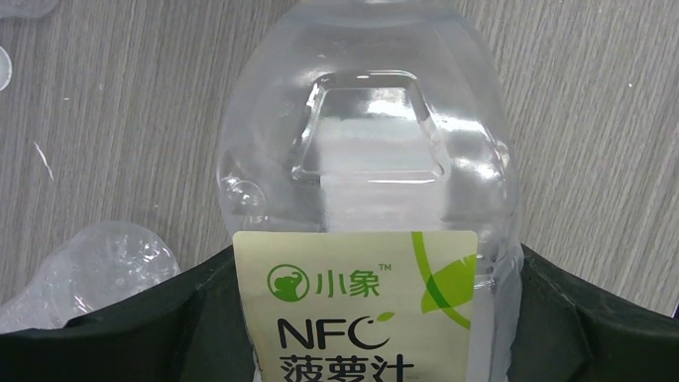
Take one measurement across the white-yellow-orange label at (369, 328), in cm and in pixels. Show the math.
Real size ≈ 4.9 cm
Endpoints: (249, 328), (469, 328)
Size in pixels = 469 - 249 = 220 px
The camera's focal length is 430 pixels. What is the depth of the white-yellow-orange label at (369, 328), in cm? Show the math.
Depth = focal length · real size / size in pixels = 430 · 4.9 / 220 = 9.6 cm
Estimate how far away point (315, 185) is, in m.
0.087
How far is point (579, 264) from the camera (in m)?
0.223
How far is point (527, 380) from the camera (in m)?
0.106
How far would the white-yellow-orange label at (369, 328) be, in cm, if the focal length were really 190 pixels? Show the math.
Depth = focal length · real size / size in pixels = 190 · 4.9 / 220 = 4.2 cm
